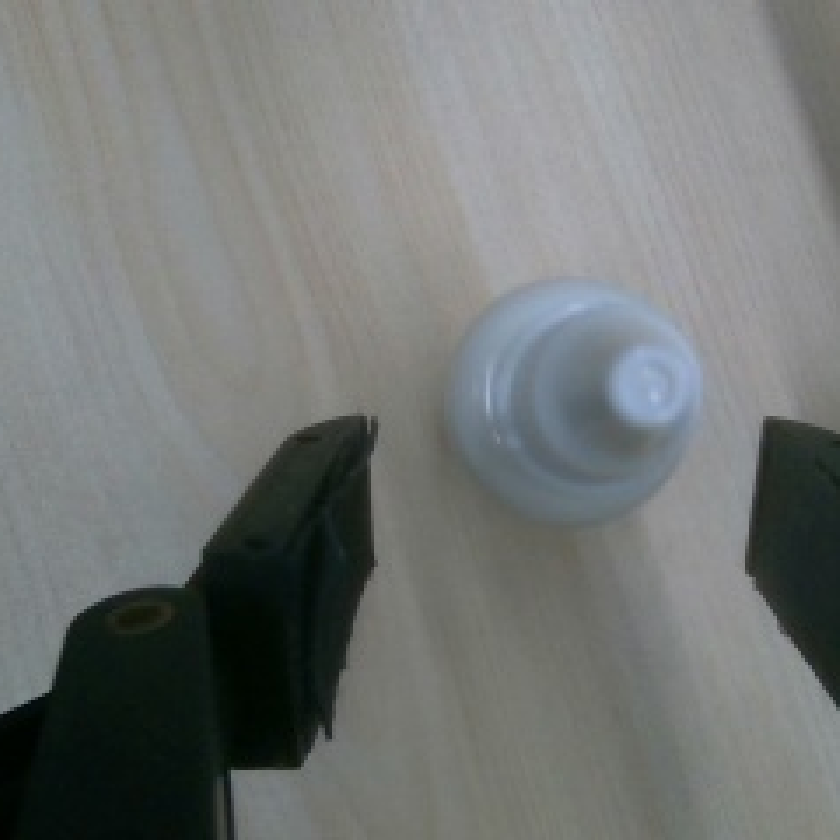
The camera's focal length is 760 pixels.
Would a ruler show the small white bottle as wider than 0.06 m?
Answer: no
